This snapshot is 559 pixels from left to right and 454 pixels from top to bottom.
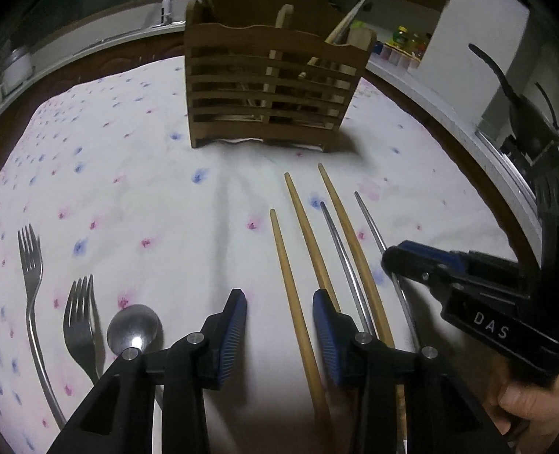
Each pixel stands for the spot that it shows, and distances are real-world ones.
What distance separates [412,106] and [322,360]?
587 mm

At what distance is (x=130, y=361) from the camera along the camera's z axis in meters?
0.056

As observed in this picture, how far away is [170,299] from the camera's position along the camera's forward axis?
0.114 metres

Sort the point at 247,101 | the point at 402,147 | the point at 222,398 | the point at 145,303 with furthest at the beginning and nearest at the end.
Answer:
the point at 402,147, the point at 247,101, the point at 145,303, the point at 222,398

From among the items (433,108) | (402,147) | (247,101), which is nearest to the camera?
(247,101)

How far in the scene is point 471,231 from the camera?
0.205 metres

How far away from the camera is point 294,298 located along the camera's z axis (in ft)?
0.423

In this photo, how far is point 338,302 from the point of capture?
13.2 cm

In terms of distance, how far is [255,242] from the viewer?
0.480ft

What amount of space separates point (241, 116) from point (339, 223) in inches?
4.96

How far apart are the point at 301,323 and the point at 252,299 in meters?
0.031

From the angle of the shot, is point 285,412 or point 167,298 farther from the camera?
point 167,298

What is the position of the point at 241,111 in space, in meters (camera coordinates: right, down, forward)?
(-0.032, -0.100, 0.175)

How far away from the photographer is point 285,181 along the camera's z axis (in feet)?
0.604

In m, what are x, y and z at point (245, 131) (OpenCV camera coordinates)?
(-0.031, -0.088, 0.194)

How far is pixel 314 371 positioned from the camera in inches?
4.13

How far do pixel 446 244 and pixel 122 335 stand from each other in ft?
0.899

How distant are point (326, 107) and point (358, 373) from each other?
200 millimetres

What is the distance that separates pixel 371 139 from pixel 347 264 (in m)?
0.195

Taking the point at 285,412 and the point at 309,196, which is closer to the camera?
the point at 285,412

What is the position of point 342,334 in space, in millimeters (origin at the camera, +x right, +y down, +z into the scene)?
(25, 42, 80)

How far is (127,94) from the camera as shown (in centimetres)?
25.1

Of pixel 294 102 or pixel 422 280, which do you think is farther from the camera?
pixel 294 102
